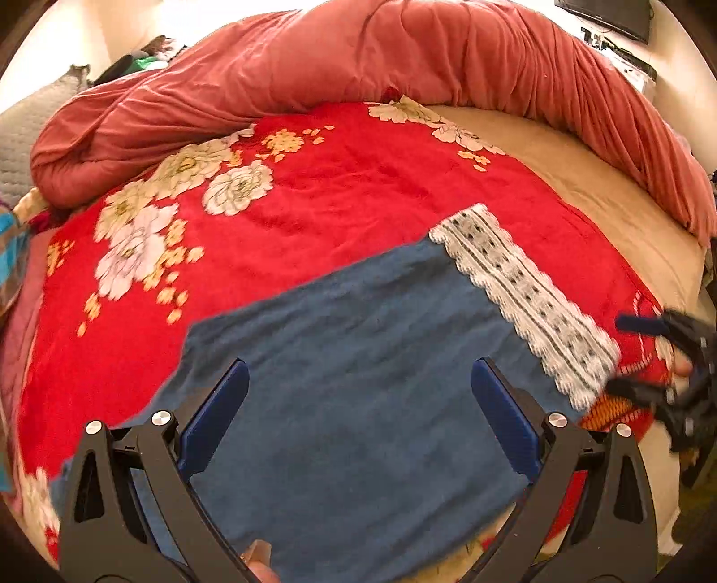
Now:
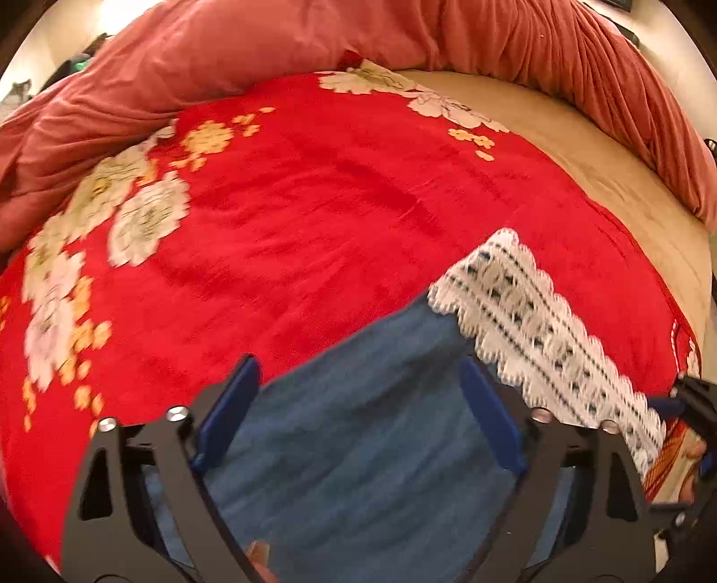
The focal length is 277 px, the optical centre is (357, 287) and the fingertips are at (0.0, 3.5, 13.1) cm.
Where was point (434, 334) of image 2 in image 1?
[431, 252]
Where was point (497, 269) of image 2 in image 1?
[470, 222]
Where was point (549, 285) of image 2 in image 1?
[508, 237]
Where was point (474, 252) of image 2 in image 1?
[457, 213]
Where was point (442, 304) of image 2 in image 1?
[436, 238]
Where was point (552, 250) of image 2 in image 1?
[519, 225]
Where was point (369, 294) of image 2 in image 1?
[395, 237]
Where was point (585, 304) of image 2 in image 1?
[540, 256]
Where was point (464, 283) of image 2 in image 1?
[450, 228]
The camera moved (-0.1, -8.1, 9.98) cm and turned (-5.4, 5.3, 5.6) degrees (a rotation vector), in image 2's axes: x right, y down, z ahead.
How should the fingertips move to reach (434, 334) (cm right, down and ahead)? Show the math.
In image 1: (431, 252)
Lens distortion: small
Corrected for the turn = (431, 252) rotated by (5.4, -5.3, -5.6) degrees = (400, 220)
Parallax in y = 220 − 334 = -114 px
Pixels from centre = 220 − 287 = -67 px
Depth = (focal length × move down − pixels from centre × move ahead) / parallax = (277 × (-8.1) − (-67) × 9.98) / (-114) = (-2243.7 − (-668.66)) / (-114) = -1575.04 / (-114) = 13.8 cm
Right of the camera ≈ 4.0 cm
Down from the camera ≈ 2.4 cm
Offset = (right, down, depth) − fingertips = (4.0, 2.4, 13.8) − (0.0, 3.5, 13.1) = (4.0, -1.1, 0.7) cm
Between the fingers? maybe
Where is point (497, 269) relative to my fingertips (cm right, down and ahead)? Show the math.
In image 1: (470, 222)
Lens distortion: too large to triangulate
Estimated depth ≈ 13.8 cm
Right of the camera ≈ 7.7 cm
Down from the camera ≈ -1.0 cm
Offset = (right, down, depth) − fingertips = (7.7, -1.0, 13.8) − (0.0, 3.5, 13.1) = (7.7, -4.5, 0.7) cm
Between the fingers? no
